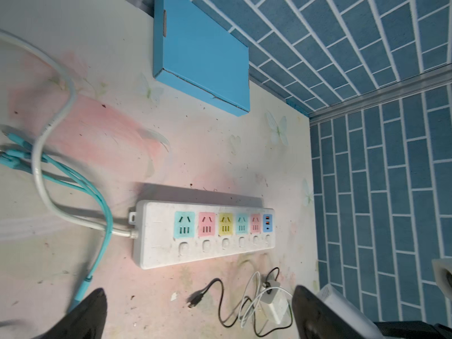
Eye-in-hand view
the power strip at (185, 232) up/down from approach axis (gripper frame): 8.8 centimeters down.
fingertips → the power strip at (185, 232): 16.8 centimeters.
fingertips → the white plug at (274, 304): 36.8 centimeters.
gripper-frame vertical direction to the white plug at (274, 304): Down.
